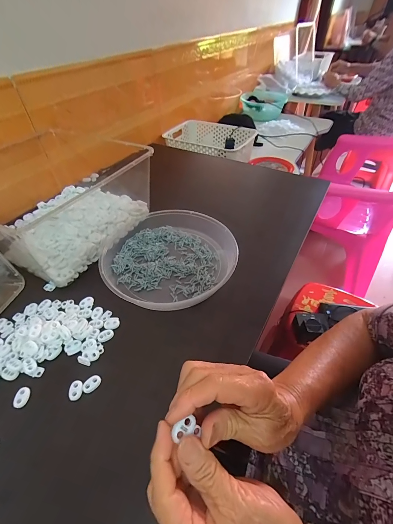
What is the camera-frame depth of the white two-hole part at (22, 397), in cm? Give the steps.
Edges: (26, 386), (16, 409)
True size across the line of sight ≈ 3.0 cm
Size in pixels = √((26 - 16)² + (409 - 386)²) = 25 px
Focal length ≈ 250 px
Depth = focal length · true size / size in pixels = 250 · 3.0 / 25 = 30.0 cm
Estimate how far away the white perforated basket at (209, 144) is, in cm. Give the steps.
Edges: (162, 134), (252, 152)
True size across the line of sight ≈ 34.2 cm
Size in pixels = √((252 - 162)² + (152 - 134)²) = 92 px
Depth = focal length · true size / size in pixels = 250 · 34.2 / 92 = 92.9 cm
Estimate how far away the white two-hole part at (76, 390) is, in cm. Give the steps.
Edges: (75, 380), (75, 401)
True size across the line of sight ≈ 2.6 cm
Size in pixels = 401 - 380 = 21 px
Depth = focal length · true size / size in pixels = 250 · 2.6 / 21 = 31.0 cm
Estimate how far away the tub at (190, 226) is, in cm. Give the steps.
Edges: (98, 259), (238, 258)
True size across the line of sight ≈ 25.2 cm
Size in pixels = √((238 - 98)² + (259 - 258)²) = 140 px
Depth = focal length · true size / size in pixels = 250 · 25.2 / 140 = 45.0 cm
